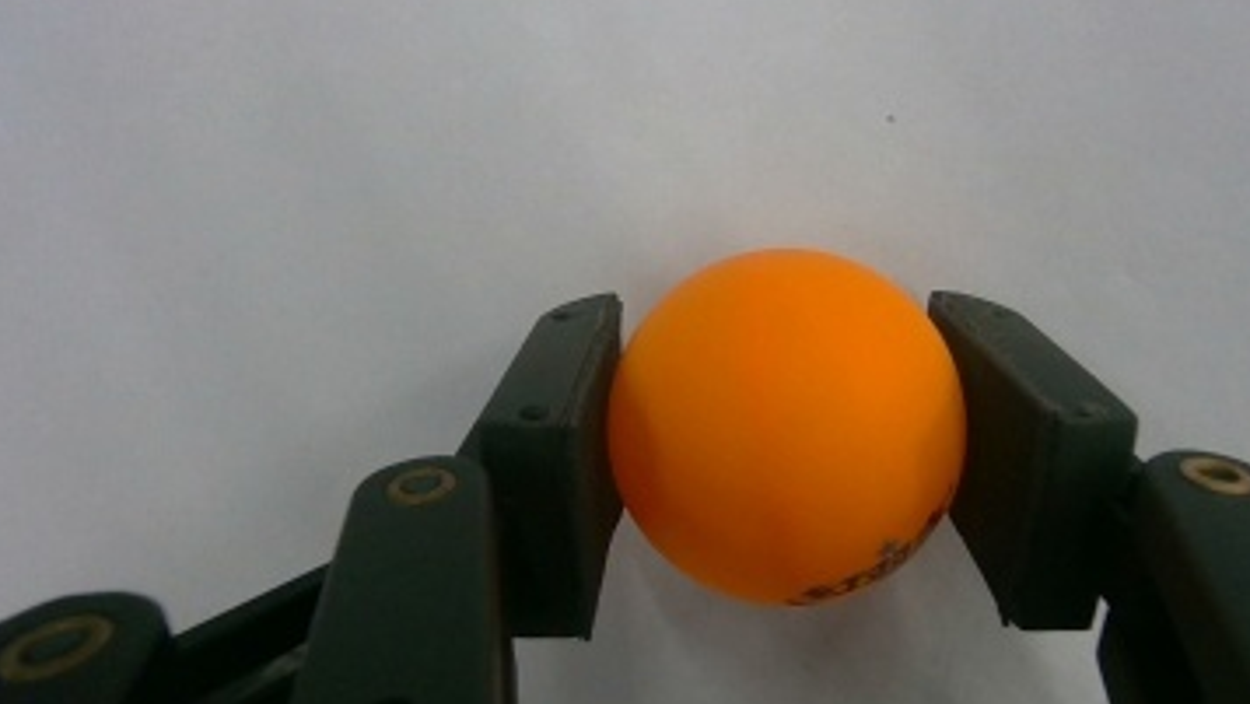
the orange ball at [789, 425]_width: 4 centimeters.
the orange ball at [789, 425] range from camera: 7 centimeters.
